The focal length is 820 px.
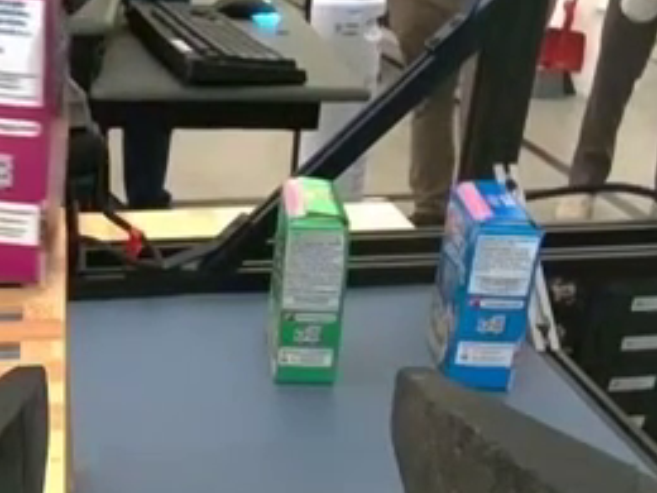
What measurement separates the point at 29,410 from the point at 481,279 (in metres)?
0.475

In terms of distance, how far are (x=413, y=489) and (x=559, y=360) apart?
1.811 feet

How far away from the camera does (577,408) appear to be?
582 mm

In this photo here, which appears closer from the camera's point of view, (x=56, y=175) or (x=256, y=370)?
(x=56, y=175)

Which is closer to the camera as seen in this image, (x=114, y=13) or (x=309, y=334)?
(x=309, y=334)

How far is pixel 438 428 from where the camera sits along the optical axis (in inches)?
3.82

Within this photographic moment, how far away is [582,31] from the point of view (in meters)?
4.149

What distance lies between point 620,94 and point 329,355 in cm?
240.9

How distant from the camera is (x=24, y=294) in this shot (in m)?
0.309

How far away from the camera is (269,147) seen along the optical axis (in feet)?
10.248

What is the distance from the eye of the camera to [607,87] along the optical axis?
2.728m

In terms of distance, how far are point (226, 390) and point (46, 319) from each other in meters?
0.263

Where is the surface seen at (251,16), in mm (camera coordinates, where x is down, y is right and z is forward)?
(-381, -131, 1366)

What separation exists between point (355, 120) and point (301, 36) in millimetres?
641

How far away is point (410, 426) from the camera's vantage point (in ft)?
0.344

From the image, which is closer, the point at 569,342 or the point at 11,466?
the point at 11,466

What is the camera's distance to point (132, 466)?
46.8cm

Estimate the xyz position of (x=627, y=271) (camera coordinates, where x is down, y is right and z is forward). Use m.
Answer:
(0.022, 0.247, 0.764)

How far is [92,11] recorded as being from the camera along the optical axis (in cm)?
102.2

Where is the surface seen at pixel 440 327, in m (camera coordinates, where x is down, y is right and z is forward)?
(0.058, 0.076, 0.613)

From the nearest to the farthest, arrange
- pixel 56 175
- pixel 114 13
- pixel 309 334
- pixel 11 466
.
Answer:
pixel 11 466, pixel 56 175, pixel 309 334, pixel 114 13

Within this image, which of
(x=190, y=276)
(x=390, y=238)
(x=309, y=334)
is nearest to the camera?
(x=309, y=334)

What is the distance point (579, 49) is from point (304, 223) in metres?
3.776
